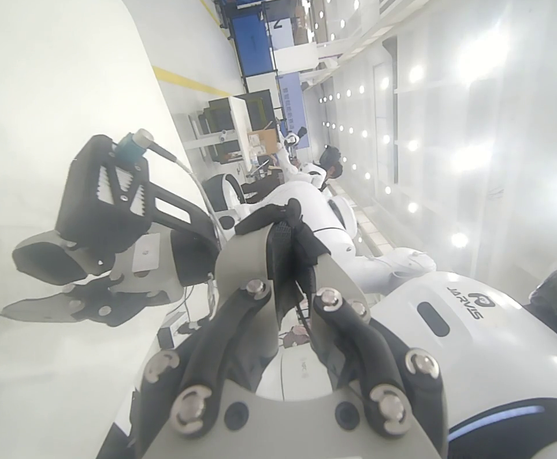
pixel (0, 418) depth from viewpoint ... 25.2 centimetres
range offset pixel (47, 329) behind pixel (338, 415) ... 24.8 centimetres
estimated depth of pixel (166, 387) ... 7.3 centimetres
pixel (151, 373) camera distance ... 7.5 centimetres
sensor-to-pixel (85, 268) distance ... 21.0 centimetres
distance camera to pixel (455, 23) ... 404.9 centimetres
